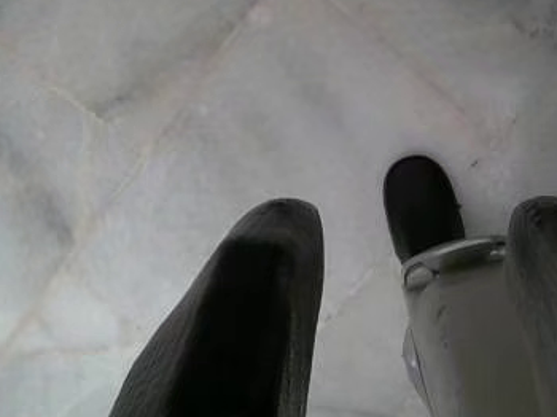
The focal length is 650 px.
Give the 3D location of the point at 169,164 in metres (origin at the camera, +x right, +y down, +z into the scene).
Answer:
(-0.111, -0.046, 0.693)

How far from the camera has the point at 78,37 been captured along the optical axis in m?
0.70

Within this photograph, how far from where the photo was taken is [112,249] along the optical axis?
2.349 ft

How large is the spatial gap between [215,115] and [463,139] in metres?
0.26

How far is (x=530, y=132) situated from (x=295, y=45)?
254mm

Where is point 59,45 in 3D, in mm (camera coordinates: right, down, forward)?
(-226, -171, 702)

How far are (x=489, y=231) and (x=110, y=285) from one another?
40.3 cm

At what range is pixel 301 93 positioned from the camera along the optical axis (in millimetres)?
657

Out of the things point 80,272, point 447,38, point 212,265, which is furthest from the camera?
point 80,272

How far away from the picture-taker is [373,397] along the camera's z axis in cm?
67.6

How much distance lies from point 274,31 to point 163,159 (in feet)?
0.58

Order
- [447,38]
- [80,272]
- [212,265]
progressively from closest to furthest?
1. [212,265]
2. [447,38]
3. [80,272]

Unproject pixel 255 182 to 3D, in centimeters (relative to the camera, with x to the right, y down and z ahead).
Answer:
(-2.2, -2.7, 67.7)

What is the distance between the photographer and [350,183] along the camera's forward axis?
2.157 feet

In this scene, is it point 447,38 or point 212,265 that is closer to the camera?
point 212,265

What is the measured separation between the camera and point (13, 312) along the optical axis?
747 millimetres

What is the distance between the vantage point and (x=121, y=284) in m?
0.72

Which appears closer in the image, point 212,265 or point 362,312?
point 212,265

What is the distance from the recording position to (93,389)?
0.74m

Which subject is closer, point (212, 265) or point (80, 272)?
point (212, 265)

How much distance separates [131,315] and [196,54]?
28.5 cm

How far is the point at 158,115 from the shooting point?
0.69 metres

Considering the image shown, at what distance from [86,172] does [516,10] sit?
0.47 metres
